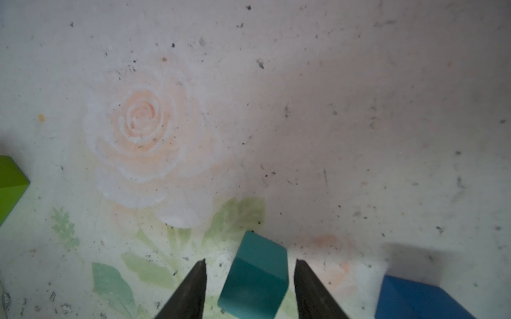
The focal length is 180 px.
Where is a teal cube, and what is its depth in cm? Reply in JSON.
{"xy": [256, 285], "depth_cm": 8.9}
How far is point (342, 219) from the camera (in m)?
0.108
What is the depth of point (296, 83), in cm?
10.4
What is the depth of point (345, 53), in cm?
9.8
